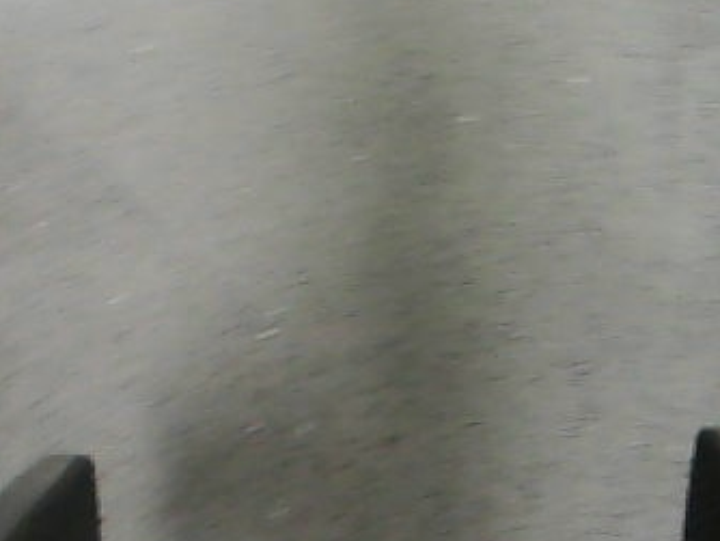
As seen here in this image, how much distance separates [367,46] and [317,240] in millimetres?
103

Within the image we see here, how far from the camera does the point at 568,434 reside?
41.6cm

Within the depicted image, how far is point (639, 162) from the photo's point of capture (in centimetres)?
45.6

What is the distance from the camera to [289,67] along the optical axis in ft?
1.67

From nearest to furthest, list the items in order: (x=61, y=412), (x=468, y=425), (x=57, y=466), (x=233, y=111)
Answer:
1. (x=57, y=466)
2. (x=468, y=425)
3. (x=61, y=412)
4. (x=233, y=111)

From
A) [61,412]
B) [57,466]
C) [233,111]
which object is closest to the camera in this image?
[57,466]

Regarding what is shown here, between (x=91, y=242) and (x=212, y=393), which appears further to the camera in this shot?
(x=91, y=242)

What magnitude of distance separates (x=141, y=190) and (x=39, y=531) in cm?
40.7

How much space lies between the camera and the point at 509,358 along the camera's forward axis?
0.43 m

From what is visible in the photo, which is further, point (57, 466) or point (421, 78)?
point (421, 78)

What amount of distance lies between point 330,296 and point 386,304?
0.082 ft

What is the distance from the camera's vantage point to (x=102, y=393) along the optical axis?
461 millimetres

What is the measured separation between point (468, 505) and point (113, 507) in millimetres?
145

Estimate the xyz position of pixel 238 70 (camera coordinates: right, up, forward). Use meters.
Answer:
(-0.059, 0.097, 0.515)

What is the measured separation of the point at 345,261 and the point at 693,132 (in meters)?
0.16

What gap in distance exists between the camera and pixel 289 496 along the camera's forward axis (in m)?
0.43

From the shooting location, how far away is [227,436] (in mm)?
442

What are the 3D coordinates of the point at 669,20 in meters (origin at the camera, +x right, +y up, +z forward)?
(0.140, 0.114, 0.481)

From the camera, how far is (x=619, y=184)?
454mm

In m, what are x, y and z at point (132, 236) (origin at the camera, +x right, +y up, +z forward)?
(-0.103, 0.016, 0.489)

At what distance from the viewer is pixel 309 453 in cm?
43.2

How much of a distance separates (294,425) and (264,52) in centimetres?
18.7
